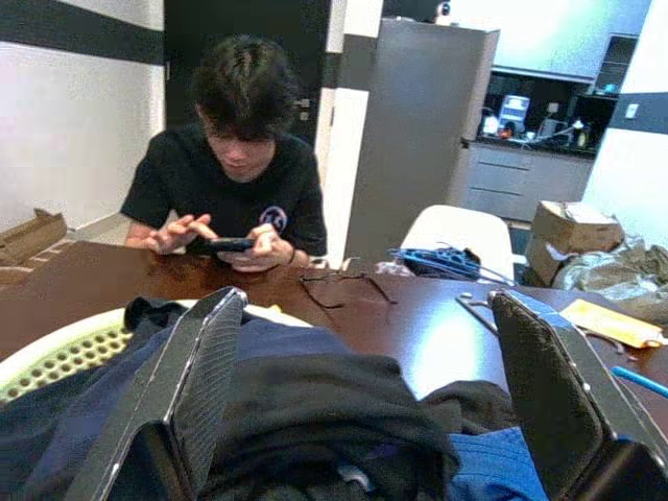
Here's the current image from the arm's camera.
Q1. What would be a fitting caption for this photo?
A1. A gripper reaches over a pile of dark clothes while someone across the table looks down at a handheld device.

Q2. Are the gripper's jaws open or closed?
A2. The gripper is open, with its two jaws held wide apart.

Q3. Is pixel (x=601, y=278) at less than 800 mm from the camera?
A3. nope

Q4. Tell me how far it is between the pale laundry basket at (x=58, y=355) and pixel (x=442, y=473).
A4. 322 mm

Q5. Pixel (x=182, y=169) is further than pixel (x=279, y=97) by how much?
A5. 136 mm

Q6. Is pixel (x=332, y=438) or the pale laundry basket at (x=58, y=355) the nearer one?
A6. pixel (x=332, y=438)

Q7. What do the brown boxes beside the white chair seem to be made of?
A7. They seem to be made of cardboard.

